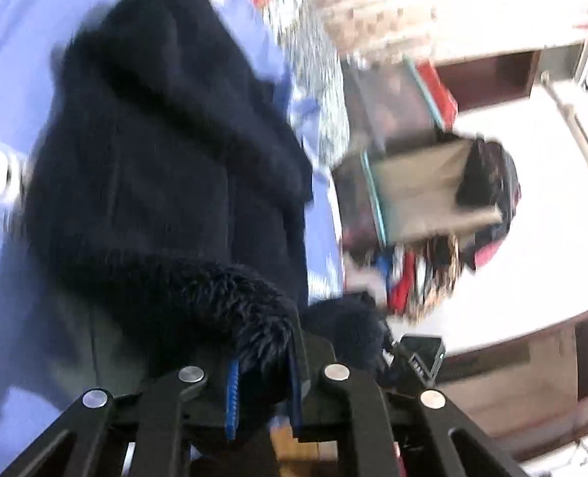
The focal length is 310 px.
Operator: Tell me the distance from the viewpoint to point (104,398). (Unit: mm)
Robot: 59 mm or so.
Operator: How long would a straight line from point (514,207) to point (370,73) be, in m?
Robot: About 0.985 m.
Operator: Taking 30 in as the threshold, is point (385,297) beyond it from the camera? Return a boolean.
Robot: True
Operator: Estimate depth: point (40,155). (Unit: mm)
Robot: Estimated at 173 mm.
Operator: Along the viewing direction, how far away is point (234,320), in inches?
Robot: 3.7 in or so.
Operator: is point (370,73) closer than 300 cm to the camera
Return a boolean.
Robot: True
